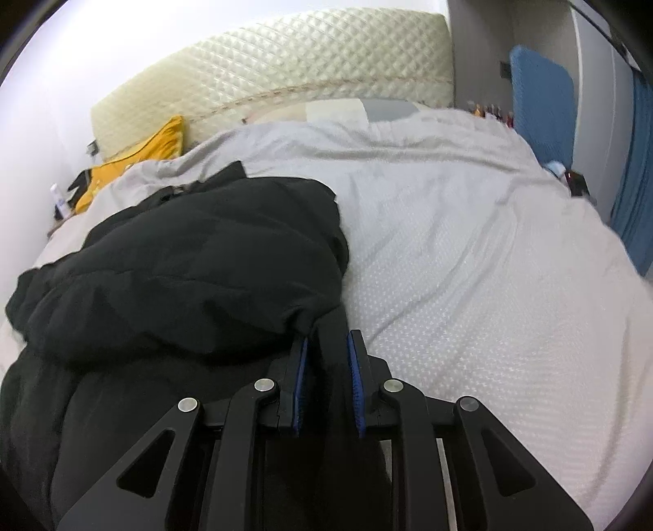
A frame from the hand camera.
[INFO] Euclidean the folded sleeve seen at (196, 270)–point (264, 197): 72 mm
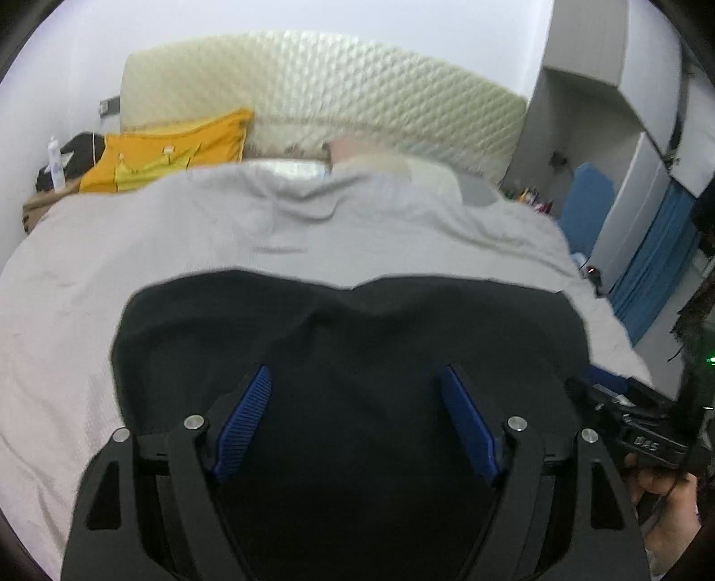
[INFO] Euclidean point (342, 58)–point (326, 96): 168 mm
